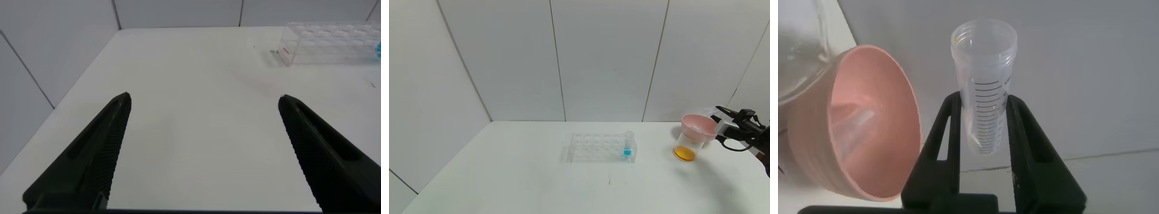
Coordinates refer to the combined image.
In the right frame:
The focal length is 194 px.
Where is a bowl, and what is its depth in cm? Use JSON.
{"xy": [867, 124], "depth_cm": 23.3}
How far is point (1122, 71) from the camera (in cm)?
28.0
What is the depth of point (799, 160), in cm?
14.3
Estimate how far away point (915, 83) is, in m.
0.30
